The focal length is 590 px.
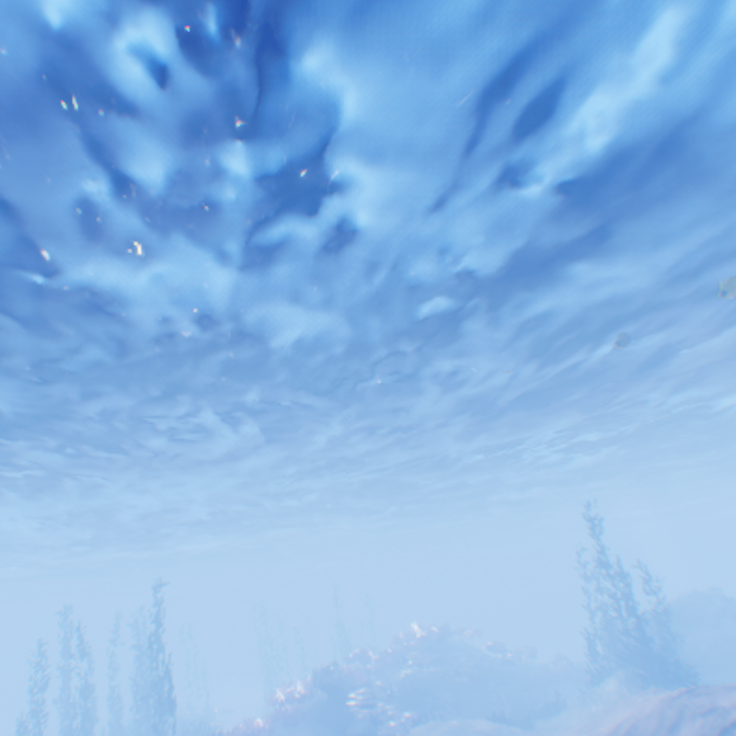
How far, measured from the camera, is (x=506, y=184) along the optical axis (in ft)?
39.0

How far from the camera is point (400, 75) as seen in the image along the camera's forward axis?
29.8 ft

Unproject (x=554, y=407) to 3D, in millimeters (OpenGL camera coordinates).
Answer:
(7663, -1823, -26354)

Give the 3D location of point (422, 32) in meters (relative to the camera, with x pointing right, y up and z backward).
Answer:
(0.65, 4.42, -8.54)

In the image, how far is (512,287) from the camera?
15663mm

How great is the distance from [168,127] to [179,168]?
0.84m

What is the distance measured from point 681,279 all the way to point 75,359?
16.0 metres

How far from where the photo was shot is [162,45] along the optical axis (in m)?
7.75

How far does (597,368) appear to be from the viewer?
22.6 m

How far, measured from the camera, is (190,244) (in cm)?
1144

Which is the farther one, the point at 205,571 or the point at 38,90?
the point at 205,571

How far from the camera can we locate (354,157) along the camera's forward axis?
33.9 feet

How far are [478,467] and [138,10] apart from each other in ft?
102

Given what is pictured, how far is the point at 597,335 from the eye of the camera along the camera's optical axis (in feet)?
64.5

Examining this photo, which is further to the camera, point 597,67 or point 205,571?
point 205,571

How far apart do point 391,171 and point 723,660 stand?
31.3 m

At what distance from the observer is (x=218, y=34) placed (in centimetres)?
781

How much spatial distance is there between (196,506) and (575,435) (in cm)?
2079

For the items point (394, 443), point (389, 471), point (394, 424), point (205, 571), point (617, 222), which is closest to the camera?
point (617, 222)

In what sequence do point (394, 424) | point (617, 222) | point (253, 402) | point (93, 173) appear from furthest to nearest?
point (394, 424)
point (253, 402)
point (617, 222)
point (93, 173)

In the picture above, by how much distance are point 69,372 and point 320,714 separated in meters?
19.8

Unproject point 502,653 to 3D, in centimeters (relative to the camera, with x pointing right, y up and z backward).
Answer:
(737, -1609, -3334)
